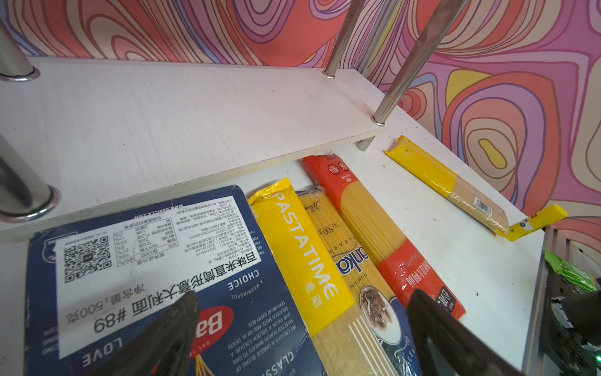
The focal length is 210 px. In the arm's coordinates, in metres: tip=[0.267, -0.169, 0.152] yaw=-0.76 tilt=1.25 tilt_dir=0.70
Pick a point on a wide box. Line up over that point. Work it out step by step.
Wide box: at (146, 276)
Where the gripper would land: (267, 336)
Gap right in the image ≈ -0.086 m
Gap up in the image ≈ 0.026 m
Image right, in the arm's axes = (cos(yaw), sin(yaw)) = (cos(-0.76), sin(-0.76)) = (0.725, -0.689)
Image up, in the arm's axes = (-sin(yaw), cos(yaw)) = (0.689, 0.725)
Move = gap right · image right + gap up · image up = -0.086 · (0.725, -0.689) + 0.026 · (0.689, 0.725) = (-0.044, 0.078) m
Target = tip + move = (0.267, -0.169) + (-0.044, 0.078) = (0.223, -0.091) m
Length of the move = √((-0.044)² + 0.078²) = 0.090 m
Already lined up (within 0.02 m)? 0.090 ≥ 0.02, so no
